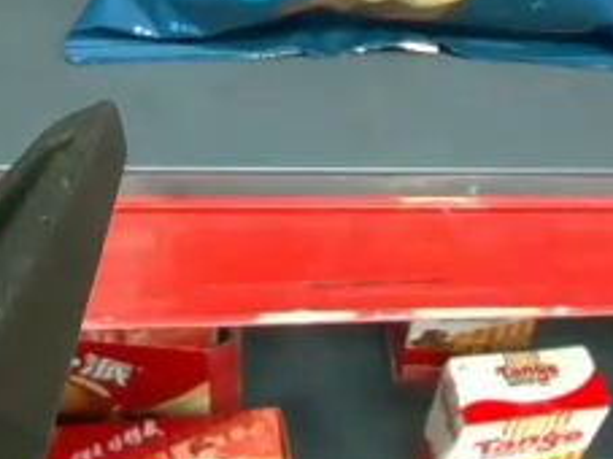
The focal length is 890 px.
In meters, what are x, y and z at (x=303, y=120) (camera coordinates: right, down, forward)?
(0.000, -0.037, 0.294)

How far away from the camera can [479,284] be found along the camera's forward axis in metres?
0.29

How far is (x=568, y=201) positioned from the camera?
0.28m

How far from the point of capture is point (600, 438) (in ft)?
2.28

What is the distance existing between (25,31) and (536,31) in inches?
7.21

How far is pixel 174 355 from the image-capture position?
0.61 meters

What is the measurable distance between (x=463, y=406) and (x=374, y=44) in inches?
12.21

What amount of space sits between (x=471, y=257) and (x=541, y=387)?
31.7 centimetres

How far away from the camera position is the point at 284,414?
69.0cm

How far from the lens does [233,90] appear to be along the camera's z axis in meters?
0.30

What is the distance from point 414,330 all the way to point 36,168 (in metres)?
0.59

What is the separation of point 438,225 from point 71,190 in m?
0.19

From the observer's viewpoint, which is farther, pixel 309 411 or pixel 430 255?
pixel 309 411

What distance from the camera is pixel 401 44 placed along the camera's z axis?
1.049ft

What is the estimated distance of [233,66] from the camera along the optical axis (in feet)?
1.01

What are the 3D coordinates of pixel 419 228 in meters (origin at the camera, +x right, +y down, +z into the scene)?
(0.037, -0.001, 0.280)

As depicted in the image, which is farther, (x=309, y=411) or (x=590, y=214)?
(x=309, y=411)

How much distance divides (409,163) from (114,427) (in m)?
0.36

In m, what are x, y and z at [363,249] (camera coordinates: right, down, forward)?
(0.019, 0.006, 0.280)

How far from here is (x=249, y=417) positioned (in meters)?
0.58
